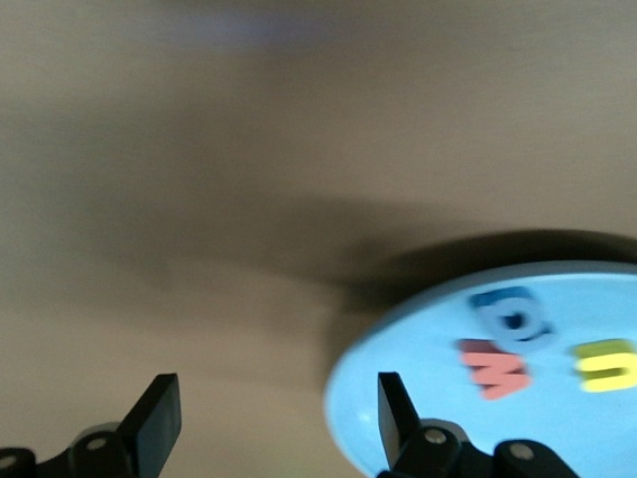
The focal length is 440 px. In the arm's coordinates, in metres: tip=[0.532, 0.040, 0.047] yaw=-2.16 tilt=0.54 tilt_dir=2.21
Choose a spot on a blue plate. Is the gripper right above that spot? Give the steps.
Blue plate: at (543, 350)
Going straight down, the gripper lands at: (303, 295)
Error right in the image ~ 0.107 m
Error up in the image ~ -0.011 m
Image right, in the arm's axes = (cos(yaw), sin(yaw)) = (cos(-2.16), sin(-2.16)) = (-0.556, -0.831)
Image up, in the arm's axes = (-sin(yaw), cos(yaw)) = (0.831, -0.556)
Move = error right * image right + error up * image up = 0.107 * (-0.556, -0.831) + (-0.011) * (0.831, -0.556) = (-0.069, -0.083) m
Target = tip + move = (0.532, 0.040) + (-0.069, -0.083) = (0.463, -0.043) m
Length of the move = sqrt((-0.069)**2 + (-0.083)**2) = 0.108 m
Lined up (within 0.02 m)? 0.108 >= 0.02, so no
